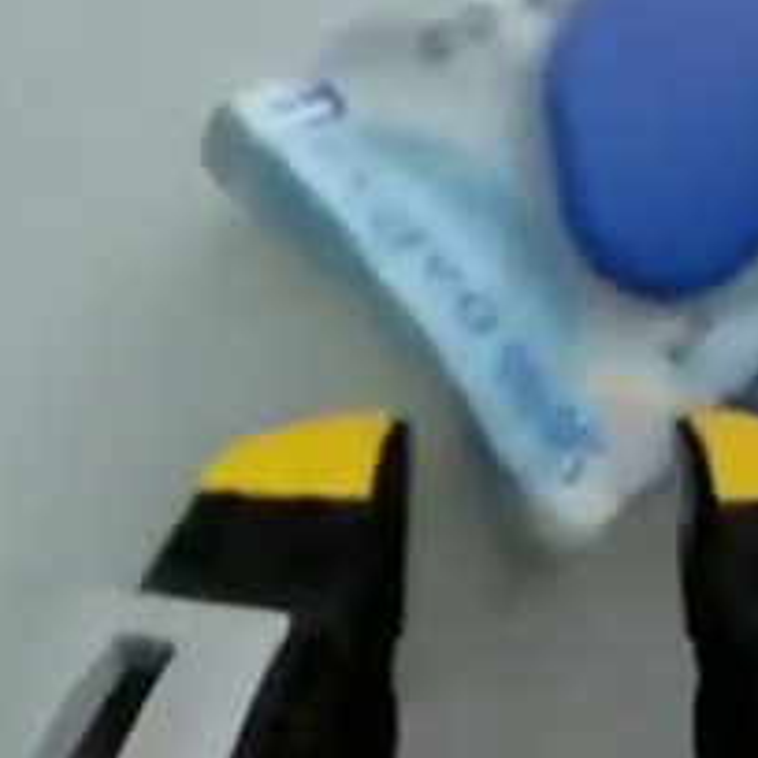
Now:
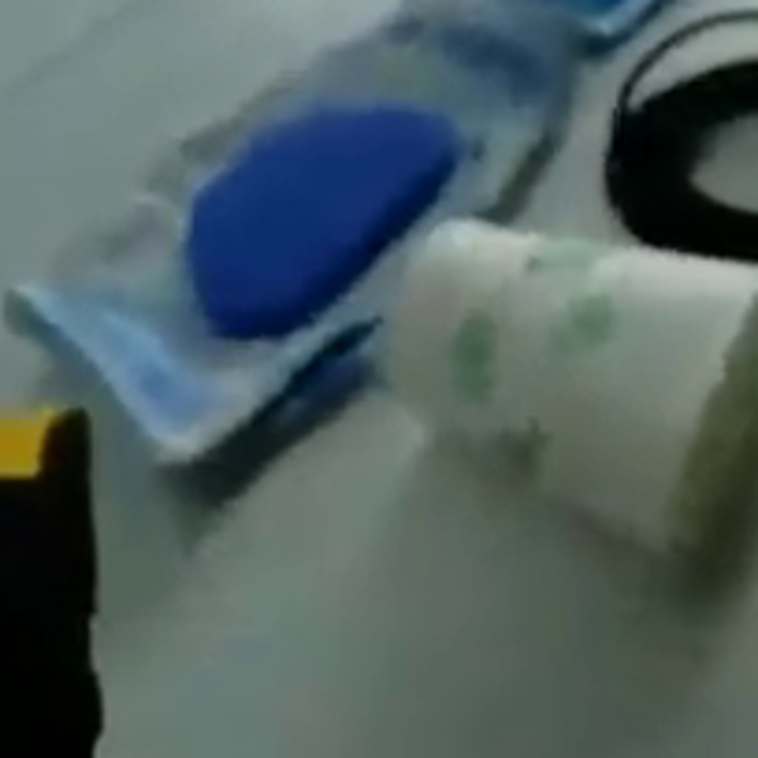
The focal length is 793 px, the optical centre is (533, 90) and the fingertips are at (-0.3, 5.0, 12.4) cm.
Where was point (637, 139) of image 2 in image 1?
out of view
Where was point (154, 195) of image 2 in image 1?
out of view
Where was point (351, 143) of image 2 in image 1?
out of view
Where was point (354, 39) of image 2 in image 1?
out of view
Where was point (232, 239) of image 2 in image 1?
[627, 115]
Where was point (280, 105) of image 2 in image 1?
out of view
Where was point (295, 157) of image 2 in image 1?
out of view
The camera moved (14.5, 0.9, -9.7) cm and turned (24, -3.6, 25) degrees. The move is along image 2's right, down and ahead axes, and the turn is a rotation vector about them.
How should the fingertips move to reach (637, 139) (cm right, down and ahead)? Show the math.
Match in image 1: out of view, so can't triangulate
Estimated depth ≈ 26.9 cm
Right of the camera = (x - centre x) · depth / focal length = (637 - 533) · 26.9 / 793 = 3.5 cm
Down from the camera = (y - centre y) · depth / focal length = (139 - 90) · 26.9 / 793 = 1.7 cm
From the fingertips = (right, down, depth) - fingertips = (3.5, 1.7, 26.9) - (-0.3, 5.0, 12.4) = (3.8, -3.3, 14.5) cm
Between the fingers? no
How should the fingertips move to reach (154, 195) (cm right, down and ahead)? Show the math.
Match in image 1: out of view, so can't triangulate
Estimated depth ≈ 26.9 cm
Right of the camera ≈ -14.1 cm
Down from the camera ≈ 3.9 cm
From the fingertips = (right, down, depth) - fingertips = (-14.1, 3.9, 26.9) - (-0.3, 5.0, 12.4) = (-13.8, -1.1, 14.5) cm
Between the fingers? no
